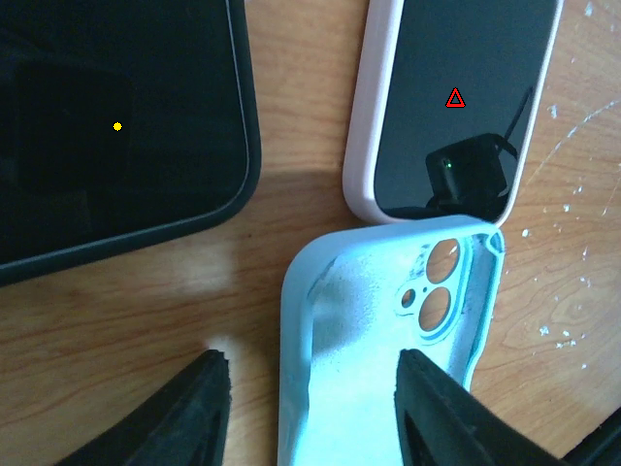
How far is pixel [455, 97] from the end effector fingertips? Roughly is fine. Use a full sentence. Measured from the fingertips, pixel [455, 97] is 3 inches away.
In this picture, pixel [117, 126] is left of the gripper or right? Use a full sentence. To reach pixel [117, 126], the hand has to go left.
